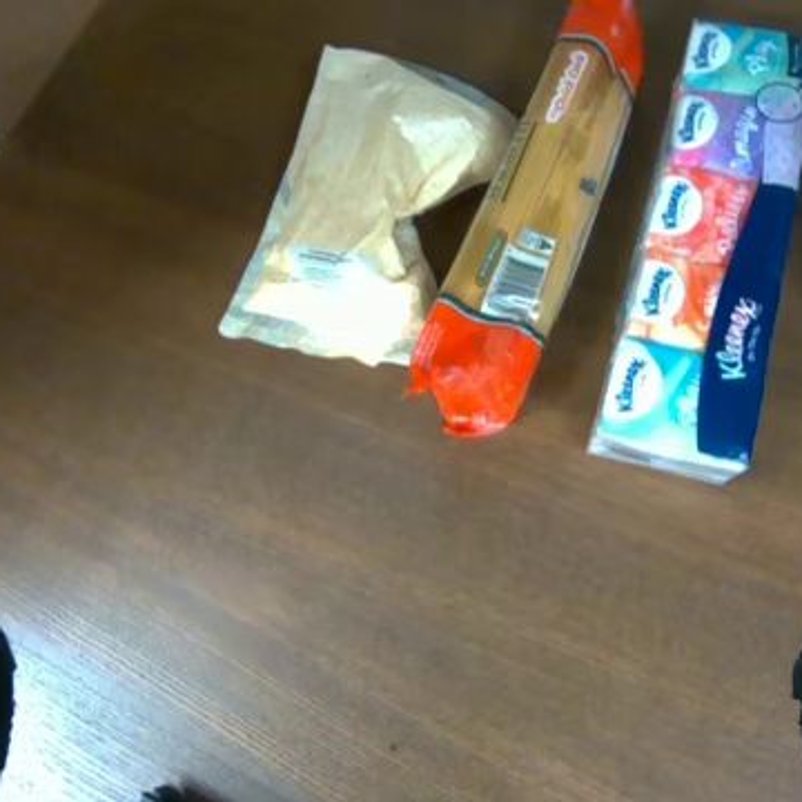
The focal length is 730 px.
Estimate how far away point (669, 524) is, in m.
0.387
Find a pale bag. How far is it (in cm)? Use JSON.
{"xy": [350, 212], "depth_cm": 44.2}
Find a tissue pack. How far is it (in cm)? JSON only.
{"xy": [716, 248], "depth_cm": 37.8}
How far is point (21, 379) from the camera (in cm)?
47.6
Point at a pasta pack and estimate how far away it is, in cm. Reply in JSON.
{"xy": [538, 223], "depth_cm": 41.0}
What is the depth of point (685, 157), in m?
0.399
